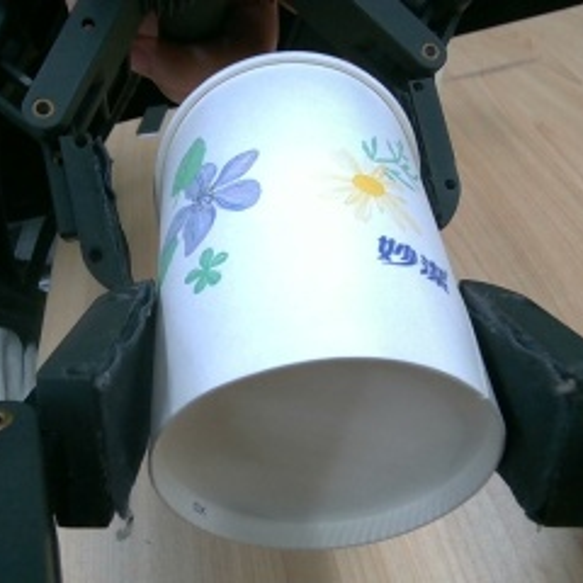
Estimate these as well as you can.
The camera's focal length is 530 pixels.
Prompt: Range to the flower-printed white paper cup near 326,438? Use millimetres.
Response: 79 millimetres

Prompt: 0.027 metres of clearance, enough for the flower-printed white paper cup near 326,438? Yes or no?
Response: No

